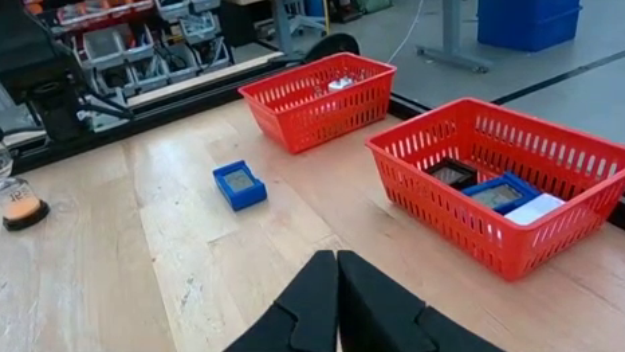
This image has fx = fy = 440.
required jaw opening for the small blue box at [239, 187] ... 4cm
the small blue box at [239, 187] depth estimate ... 42cm
